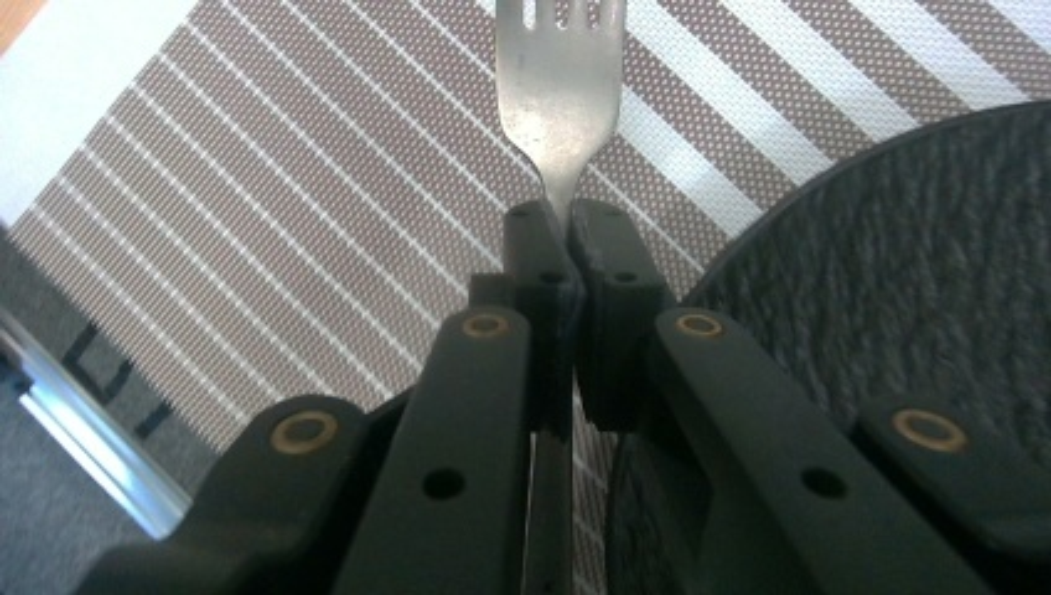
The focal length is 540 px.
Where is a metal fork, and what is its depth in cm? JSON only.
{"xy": [558, 65], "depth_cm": 13.2}
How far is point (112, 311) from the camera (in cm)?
16.5
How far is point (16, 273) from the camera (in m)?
0.167
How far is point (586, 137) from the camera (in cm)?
13.4
